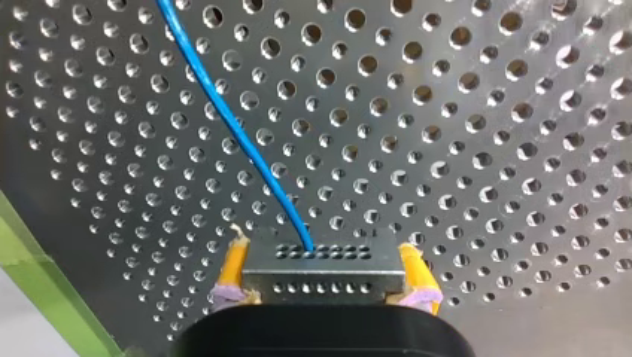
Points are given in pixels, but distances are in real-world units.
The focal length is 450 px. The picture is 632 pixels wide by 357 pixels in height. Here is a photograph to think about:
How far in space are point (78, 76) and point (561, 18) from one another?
223 mm

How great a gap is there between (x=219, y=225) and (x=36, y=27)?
135mm

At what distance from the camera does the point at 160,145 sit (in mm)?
241

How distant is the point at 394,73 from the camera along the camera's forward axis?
0.202 meters

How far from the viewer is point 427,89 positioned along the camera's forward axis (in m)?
0.207

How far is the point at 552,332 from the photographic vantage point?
0.271 meters

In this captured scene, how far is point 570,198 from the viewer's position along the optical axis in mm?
222

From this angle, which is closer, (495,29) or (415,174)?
(495,29)

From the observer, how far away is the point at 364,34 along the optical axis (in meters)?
0.195

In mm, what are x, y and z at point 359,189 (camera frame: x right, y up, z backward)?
(23, 1, -240)

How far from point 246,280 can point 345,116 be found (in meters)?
0.125

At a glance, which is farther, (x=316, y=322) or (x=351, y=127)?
(x=351, y=127)

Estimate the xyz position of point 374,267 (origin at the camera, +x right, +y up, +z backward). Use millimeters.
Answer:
(14, -19, -113)

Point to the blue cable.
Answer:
(231, 125)

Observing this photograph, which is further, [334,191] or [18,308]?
[18,308]

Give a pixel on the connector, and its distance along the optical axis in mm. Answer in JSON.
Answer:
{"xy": [324, 271], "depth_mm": 113}

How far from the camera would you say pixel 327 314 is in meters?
0.088

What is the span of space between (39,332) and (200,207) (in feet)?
0.670

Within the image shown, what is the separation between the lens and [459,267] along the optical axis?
0.836ft
